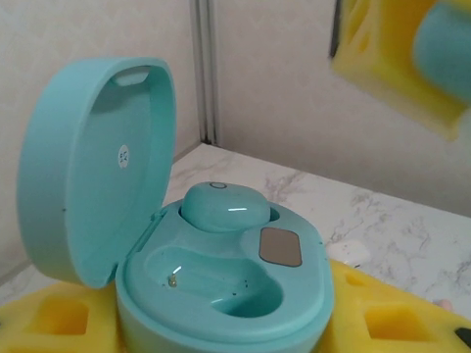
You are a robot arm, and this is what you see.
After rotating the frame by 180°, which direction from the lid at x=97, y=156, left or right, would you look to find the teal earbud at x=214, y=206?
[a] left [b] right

a

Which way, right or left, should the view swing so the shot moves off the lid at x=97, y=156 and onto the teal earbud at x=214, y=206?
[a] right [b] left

a

